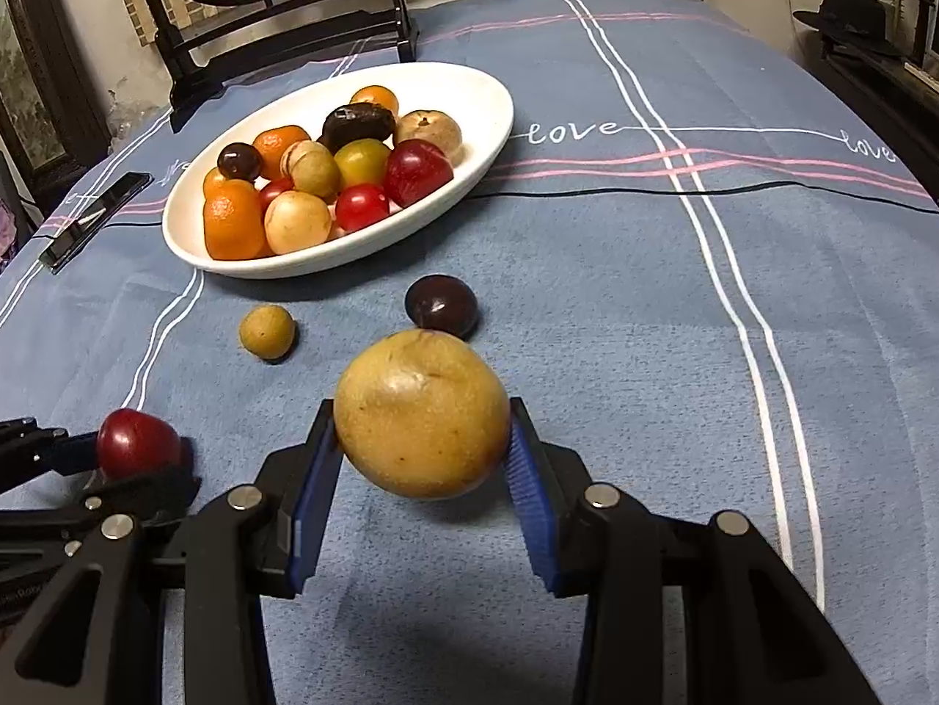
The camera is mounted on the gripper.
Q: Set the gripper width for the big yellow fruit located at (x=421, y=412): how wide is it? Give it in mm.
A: Probably around 43 millimeters.
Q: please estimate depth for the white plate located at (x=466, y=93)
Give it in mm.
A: It's about 315 millimeters away.
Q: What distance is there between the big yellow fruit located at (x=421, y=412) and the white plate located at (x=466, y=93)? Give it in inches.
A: It's about 11.2 inches.
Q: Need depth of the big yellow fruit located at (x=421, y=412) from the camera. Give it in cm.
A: I'd say 9.8 centimeters.
